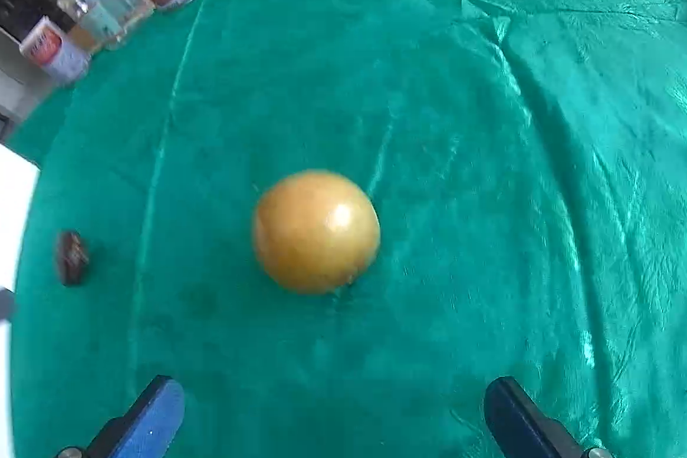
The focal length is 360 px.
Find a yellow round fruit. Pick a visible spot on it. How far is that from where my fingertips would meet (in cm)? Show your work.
Where the fingertips would meet: pixel (333, 374), depth ≈ 12.9 cm
Yellow round fruit: pixel (317, 233), depth ≈ 12.1 cm
Ahead = object depth - fingertip depth = 12.1 - 12.9 = -0.8 cm
Right of the fingertips ≈ -0.6 cm
Down from the fingertips ≈ -5.0 cm
Distance = sqrt(ahead^2 + right^2 + down^2) = sqrt((-0.8)^2 + (-0.6)^2 + (-5.0)^2) = 5.1 cm
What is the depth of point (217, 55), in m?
0.25
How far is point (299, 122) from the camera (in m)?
0.19
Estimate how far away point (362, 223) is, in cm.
12.9
